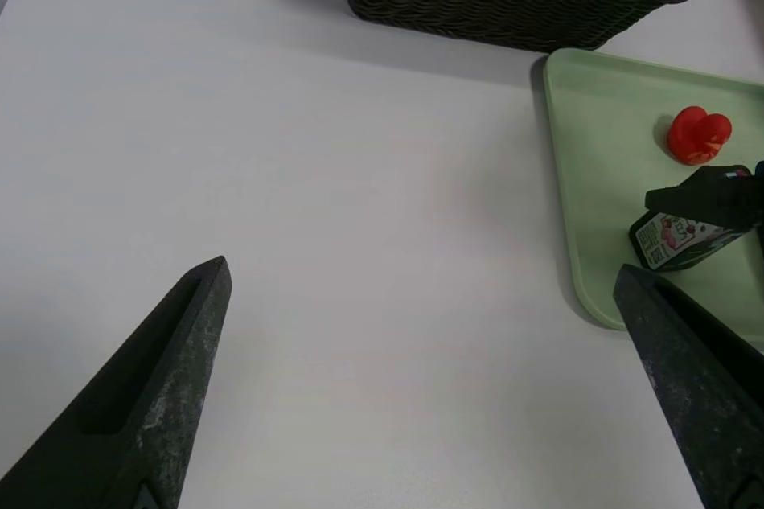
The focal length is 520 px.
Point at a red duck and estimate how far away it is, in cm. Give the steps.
Location: (698, 134)
Endpoints: (675, 118), (718, 151)
Apparent size = √((718 - 675)² + (151 - 118)²) = 54 px
True size ≈ 4.5 cm
Depth = focal length × true size / apparent size = 520 × 4.5 / 54 = 43.3 cm
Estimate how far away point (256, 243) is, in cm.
33.9
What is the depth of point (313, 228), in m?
0.351
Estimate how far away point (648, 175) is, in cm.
42.9
